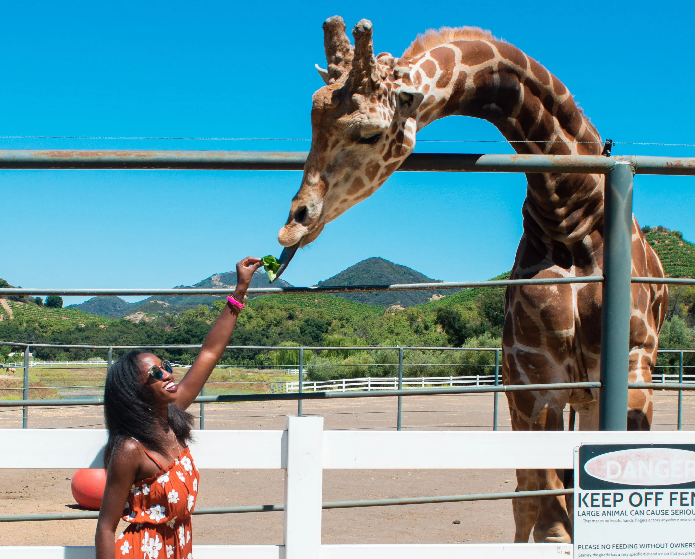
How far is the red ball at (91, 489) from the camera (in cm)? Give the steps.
Edge pixels: (90, 468), (90, 509)
True size ≈ 15.8 cm
Size in the image = 509 − 468 = 41 px
Focal length ≈ 1750 px
Depth = focal length × true size ÷ size in the image = 1750 × 15.8 ÷ 41 = 674.4 cm
